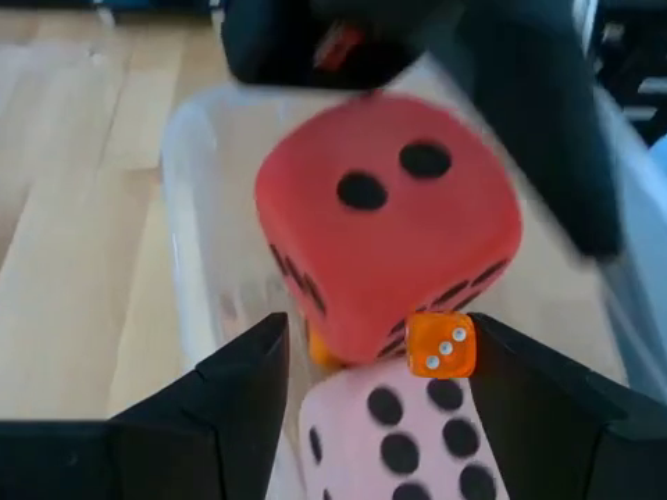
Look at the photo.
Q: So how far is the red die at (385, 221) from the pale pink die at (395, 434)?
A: 9.5 centimeters
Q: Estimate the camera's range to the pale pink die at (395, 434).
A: 18.7 centimeters
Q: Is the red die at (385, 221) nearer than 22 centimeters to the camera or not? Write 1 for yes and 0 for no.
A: 1
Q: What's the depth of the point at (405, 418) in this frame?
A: 19.1 centimeters
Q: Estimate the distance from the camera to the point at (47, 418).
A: 26.9 centimeters
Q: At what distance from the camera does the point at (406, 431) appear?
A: 18.8 centimeters
